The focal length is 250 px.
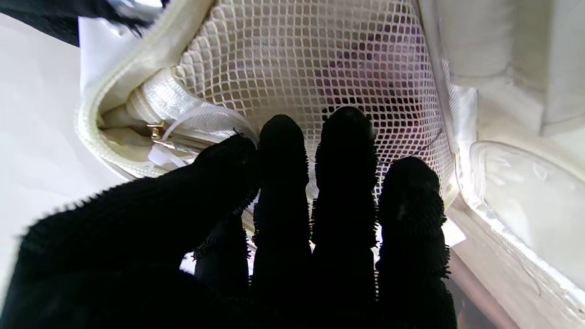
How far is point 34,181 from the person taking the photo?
45.3 centimetres

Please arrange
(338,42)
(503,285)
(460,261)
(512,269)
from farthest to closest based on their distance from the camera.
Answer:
(460,261) → (503,285) → (512,269) → (338,42)

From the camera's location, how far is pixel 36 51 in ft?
1.531

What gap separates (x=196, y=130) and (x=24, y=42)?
626mm

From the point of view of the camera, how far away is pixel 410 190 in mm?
86

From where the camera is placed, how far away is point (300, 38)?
0.317 ft

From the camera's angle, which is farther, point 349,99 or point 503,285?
point 503,285

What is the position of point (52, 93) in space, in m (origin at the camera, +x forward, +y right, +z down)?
(0.461, -0.438, -0.148)

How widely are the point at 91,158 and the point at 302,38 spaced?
0.508 meters

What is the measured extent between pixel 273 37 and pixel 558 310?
1.100 ft

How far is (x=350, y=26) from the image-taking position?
3.76 inches

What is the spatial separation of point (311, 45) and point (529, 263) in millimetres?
253

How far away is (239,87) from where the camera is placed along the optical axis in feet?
0.340

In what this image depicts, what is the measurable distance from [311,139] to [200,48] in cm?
5.9

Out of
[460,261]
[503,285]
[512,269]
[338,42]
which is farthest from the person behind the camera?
[460,261]

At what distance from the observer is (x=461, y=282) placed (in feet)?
1.448

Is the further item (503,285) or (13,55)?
(13,55)

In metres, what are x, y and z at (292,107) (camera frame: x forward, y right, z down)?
(0.109, 0.003, -0.029)

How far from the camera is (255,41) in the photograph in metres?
0.097

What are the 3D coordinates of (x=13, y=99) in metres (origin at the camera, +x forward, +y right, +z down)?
(0.461, -0.515, -0.138)

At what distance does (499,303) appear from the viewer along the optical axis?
1.421ft

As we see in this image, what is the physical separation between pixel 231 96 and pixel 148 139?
46 millimetres
